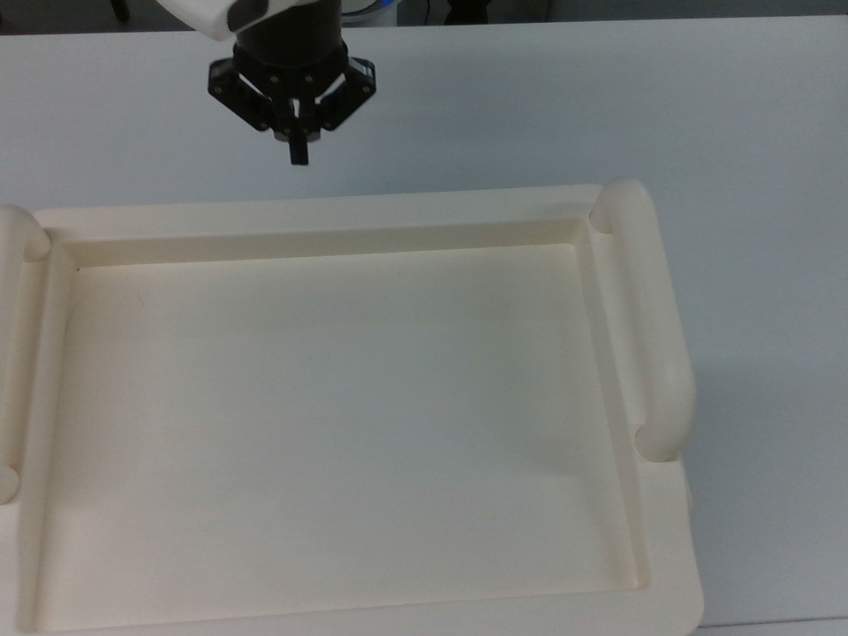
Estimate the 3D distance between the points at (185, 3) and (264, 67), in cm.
12.1
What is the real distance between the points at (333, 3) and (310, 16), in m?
0.024
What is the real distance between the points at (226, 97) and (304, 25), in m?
0.106
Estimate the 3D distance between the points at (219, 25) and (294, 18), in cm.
6.2
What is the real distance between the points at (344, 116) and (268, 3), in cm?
14.5
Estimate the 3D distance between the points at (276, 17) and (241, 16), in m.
0.041
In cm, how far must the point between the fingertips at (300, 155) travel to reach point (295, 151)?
2.0
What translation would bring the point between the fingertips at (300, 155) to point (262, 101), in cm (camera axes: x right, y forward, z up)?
-2.4, -4.5, 3.4
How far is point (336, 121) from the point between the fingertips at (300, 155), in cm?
6.3
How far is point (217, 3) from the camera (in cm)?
45.5
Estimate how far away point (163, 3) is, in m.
0.471
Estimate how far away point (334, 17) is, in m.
0.538
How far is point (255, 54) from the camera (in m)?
0.540
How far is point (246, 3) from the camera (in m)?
0.471
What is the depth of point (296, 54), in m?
0.536
